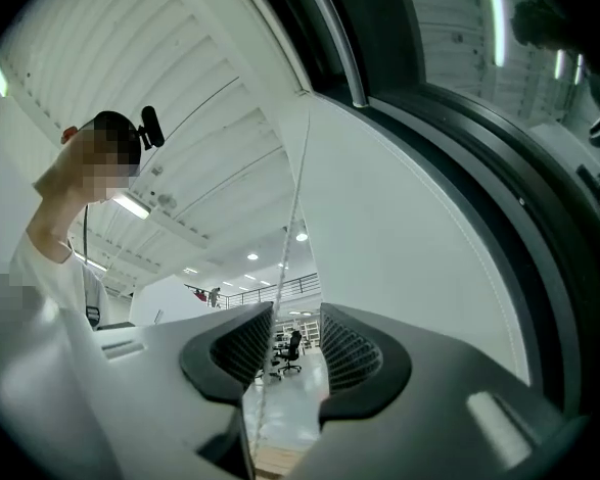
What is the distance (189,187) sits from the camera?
145.0cm

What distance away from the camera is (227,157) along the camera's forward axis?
129.5 centimetres

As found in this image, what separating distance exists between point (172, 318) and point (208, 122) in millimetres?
5018

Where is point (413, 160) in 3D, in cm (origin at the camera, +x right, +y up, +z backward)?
(20.7, 14.0, -22.2)

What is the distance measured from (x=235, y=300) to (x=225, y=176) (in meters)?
5.46

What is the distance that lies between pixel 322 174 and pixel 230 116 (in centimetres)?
124.2

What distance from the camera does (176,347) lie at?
46 millimetres

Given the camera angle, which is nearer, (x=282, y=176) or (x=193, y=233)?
(x=282, y=176)

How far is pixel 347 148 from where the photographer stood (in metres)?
0.33

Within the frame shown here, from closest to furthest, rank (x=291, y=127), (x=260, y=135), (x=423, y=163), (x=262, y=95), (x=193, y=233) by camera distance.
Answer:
(x=423, y=163) → (x=291, y=127) → (x=262, y=95) → (x=260, y=135) → (x=193, y=233)

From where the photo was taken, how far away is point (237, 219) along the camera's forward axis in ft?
6.70

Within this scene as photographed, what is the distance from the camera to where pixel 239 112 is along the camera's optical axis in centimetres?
96.6

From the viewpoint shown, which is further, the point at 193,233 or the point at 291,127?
the point at 193,233

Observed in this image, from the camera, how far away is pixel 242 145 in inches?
48.45

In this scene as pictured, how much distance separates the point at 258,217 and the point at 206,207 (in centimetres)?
68.1

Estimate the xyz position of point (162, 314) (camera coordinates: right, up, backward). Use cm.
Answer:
(-380.8, -213.3, -318.5)

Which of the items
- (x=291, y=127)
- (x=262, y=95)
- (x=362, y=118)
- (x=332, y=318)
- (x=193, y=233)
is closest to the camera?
(x=332, y=318)

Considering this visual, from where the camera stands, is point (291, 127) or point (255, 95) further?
point (255, 95)

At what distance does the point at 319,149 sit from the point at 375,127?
0.502ft

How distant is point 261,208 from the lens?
1.97m

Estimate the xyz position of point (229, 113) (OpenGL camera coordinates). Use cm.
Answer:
(-56.9, 102.2, -95.1)

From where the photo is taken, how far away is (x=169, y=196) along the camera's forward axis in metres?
1.12

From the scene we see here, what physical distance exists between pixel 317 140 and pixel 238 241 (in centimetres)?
191.1
